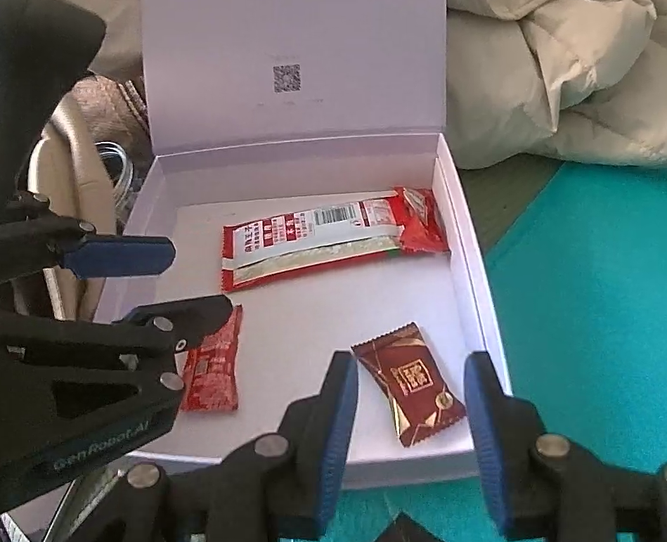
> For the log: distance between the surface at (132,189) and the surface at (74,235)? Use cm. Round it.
14 cm
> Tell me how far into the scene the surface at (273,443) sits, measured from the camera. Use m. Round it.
0.08 m
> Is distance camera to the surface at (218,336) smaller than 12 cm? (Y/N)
N
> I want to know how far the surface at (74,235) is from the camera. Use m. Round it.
0.15 m
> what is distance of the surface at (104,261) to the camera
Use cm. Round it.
16 cm
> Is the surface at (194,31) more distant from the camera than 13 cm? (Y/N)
Y
